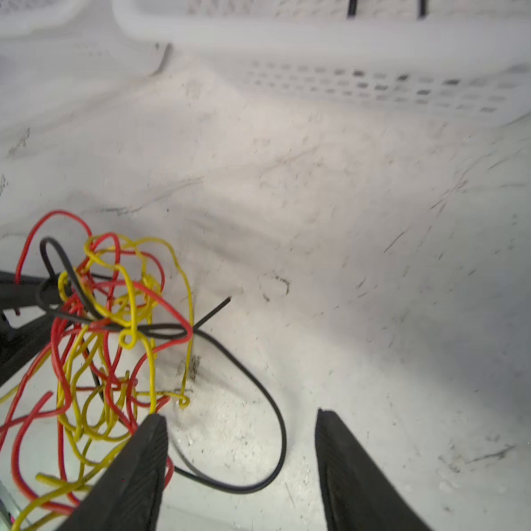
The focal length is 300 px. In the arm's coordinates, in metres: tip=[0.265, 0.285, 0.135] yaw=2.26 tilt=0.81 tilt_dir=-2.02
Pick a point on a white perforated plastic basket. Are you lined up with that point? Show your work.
White perforated plastic basket: pixel (477, 63)
Where the gripper would land if lowered straight down: (305, 380)
Gap right in the picture: about 0.085 m
Gap up in the picture: about 0.108 m
Picture right, in the arm's axes = (cos(yaw), sin(yaw)) = (cos(2.26), sin(2.26)) = (-0.636, 0.772)
Picture up, in the arm's axes = (-sin(yaw), cos(yaw)) = (-0.772, -0.636)
Move = gap right * picture right + gap up * picture up = 0.085 * (-0.636, 0.772) + 0.108 * (-0.772, -0.636) = (-0.137, -0.003) m
New position = tip + move = (0.265, 0.285) + (-0.137, -0.003) = (0.128, 0.282) m
Distance to move = sqrt((-0.137)^2 + (-0.003)^2) = 0.137 m
Lined up (within 0.02 m)? 0.137 >= 0.02, so no
